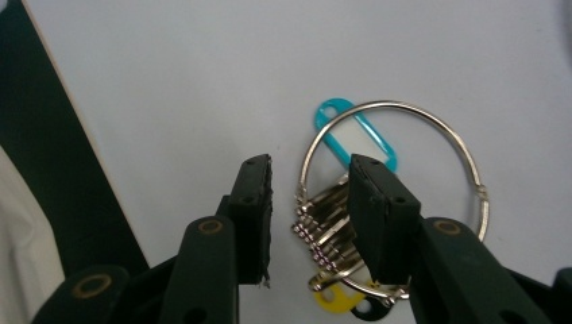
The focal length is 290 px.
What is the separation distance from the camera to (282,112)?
14.8 cm

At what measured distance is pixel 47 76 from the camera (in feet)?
0.710

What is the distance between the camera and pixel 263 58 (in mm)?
151

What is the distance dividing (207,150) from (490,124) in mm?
139

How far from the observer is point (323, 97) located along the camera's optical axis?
14.7 cm

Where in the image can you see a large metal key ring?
(435, 122)

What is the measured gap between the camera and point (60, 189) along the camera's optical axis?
0.211m

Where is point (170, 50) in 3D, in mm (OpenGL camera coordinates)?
(-61, 59, -155)

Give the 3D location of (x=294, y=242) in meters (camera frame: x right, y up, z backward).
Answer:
(0.004, -0.039, -0.142)

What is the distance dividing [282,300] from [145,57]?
5.65 inches

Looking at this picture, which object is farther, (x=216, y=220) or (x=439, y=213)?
(x=439, y=213)

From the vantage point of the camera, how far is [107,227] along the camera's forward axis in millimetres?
194

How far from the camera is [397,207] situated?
6.9 centimetres

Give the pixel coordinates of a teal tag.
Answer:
(358, 132)

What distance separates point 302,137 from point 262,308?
0.279 ft

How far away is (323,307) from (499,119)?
0.123 metres

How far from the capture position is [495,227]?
0.136 m

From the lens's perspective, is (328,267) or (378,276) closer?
(378,276)

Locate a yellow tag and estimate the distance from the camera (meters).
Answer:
(331, 297), 0.135 meters

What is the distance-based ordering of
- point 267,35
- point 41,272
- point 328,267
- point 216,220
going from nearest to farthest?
point 216,220 → point 328,267 → point 267,35 → point 41,272
